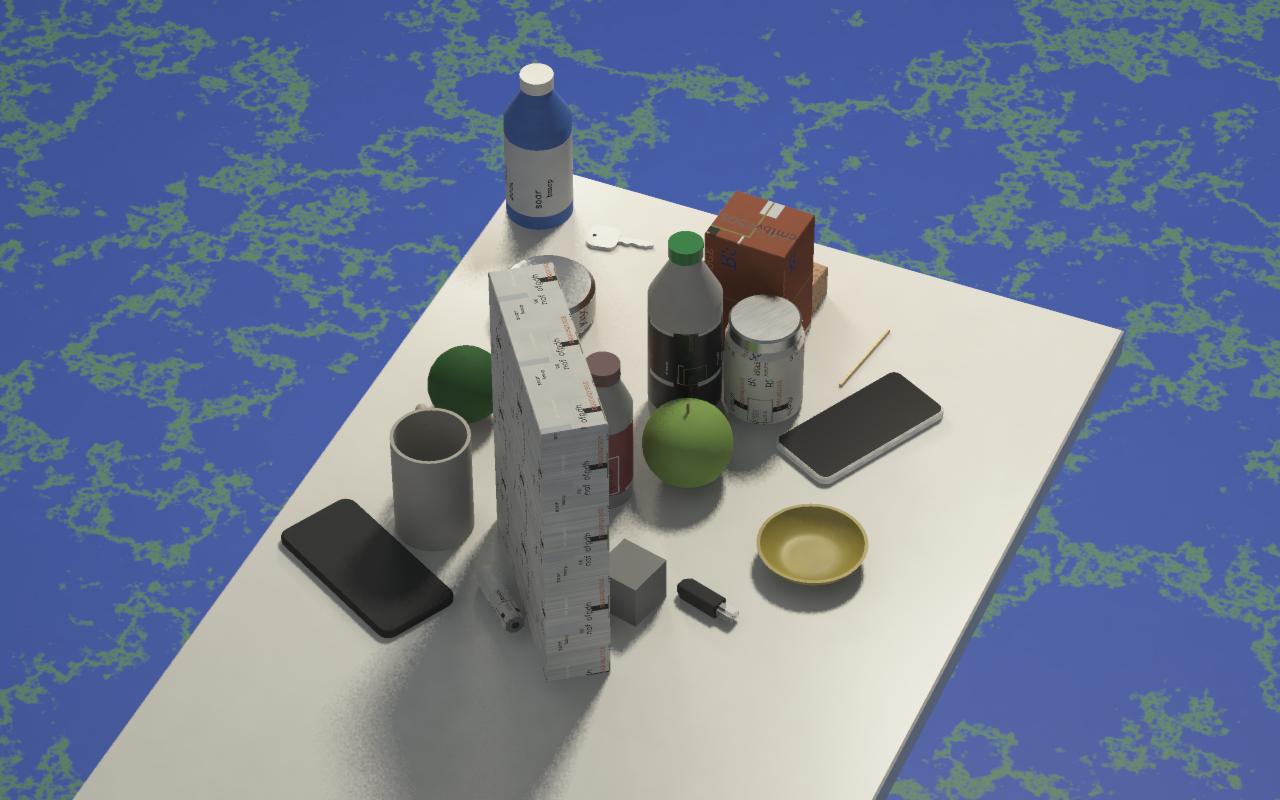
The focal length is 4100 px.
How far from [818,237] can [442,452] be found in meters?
1.412

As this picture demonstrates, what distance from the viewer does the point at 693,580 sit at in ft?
11.022

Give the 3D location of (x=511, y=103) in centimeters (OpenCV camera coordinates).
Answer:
(-11.4, -26.4, 364.4)

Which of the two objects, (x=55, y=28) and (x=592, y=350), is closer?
(x=592, y=350)

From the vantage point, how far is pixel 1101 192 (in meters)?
4.814

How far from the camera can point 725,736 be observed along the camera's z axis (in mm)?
3253

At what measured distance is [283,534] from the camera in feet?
11.181

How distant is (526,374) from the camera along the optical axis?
3157 mm

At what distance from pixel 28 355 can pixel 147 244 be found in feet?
0.734

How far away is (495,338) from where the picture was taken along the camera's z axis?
128.54 inches

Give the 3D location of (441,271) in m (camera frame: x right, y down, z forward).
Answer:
(-0.228, -0.148, 4.714)

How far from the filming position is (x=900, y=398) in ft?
11.574

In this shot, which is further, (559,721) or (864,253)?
(864,253)

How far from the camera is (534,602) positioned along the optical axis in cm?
329.1

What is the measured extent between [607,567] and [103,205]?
5.668ft

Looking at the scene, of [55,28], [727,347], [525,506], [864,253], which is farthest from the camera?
[55,28]

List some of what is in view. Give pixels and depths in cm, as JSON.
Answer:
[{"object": "plug", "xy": [706, 600], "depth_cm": 334.3}]

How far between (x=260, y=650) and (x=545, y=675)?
23.4 cm
